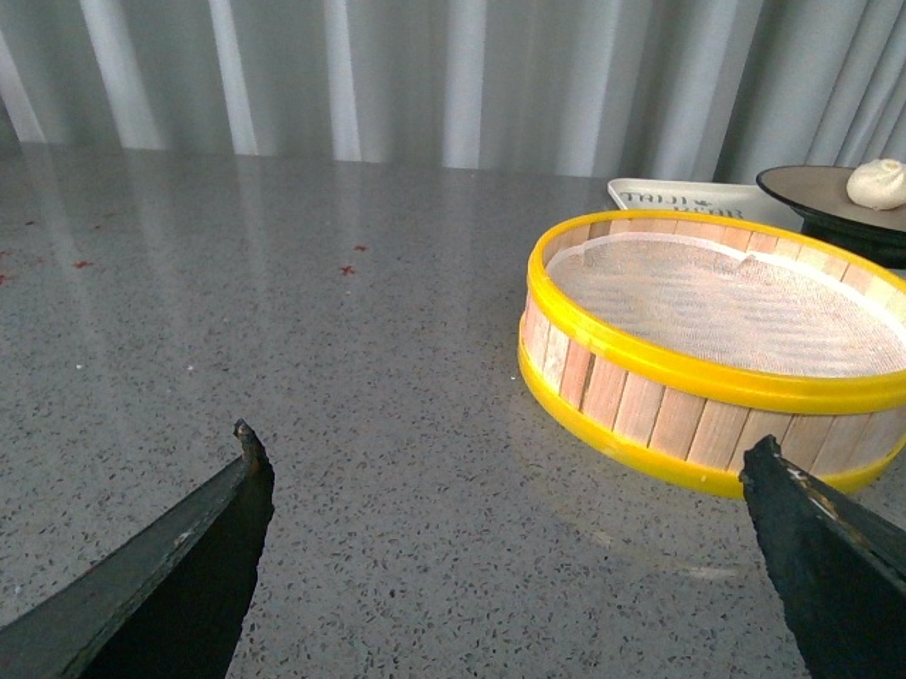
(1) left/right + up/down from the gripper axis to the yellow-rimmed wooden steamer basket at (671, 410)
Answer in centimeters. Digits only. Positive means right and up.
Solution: (+9.1, -8.7)
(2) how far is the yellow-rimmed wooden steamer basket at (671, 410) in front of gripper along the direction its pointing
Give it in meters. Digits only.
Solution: 0.130
